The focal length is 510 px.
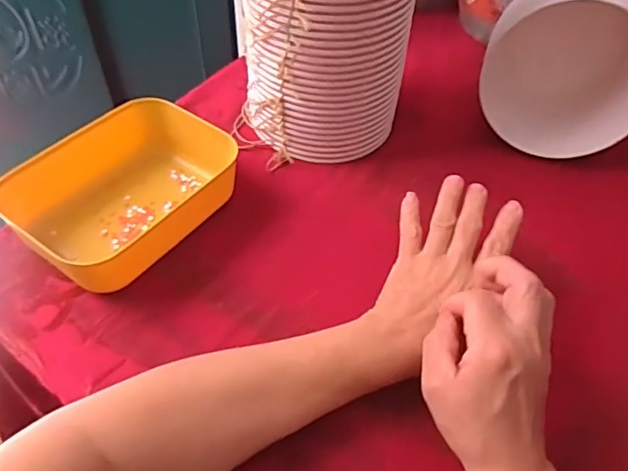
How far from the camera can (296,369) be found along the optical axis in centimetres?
34.6

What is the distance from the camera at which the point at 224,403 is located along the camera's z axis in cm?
32.4

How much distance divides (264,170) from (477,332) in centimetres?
29.9

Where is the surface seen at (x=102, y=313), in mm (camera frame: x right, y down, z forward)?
(-176, 65, 426)

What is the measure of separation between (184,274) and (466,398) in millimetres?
263

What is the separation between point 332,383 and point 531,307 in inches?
5.52

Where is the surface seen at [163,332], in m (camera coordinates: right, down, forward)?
(-0.124, 0.080, 0.419)

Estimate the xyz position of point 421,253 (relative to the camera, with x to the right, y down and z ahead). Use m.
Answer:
(0.087, 0.015, 0.411)

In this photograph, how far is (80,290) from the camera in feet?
1.428

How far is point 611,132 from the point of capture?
1.714 feet

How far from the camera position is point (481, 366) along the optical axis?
0.306 metres

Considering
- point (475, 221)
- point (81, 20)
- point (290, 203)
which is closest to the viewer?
point (475, 221)

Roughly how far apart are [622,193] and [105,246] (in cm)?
53.3

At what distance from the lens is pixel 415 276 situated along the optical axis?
39.9cm

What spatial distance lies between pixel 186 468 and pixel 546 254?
1.224ft

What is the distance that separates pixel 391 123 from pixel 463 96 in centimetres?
11.8

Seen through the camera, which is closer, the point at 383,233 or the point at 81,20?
the point at 383,233

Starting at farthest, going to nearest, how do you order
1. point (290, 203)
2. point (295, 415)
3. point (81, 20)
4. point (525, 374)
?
point (81, 20) > point (290, 203) > point (295, 415) > point (525, 374)

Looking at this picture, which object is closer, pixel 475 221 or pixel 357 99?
pixel 475 221

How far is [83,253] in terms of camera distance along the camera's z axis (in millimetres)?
455

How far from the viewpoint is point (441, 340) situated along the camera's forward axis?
13.43 inches

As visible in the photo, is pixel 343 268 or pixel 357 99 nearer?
pixel 343 268

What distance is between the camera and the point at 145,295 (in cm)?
43.9
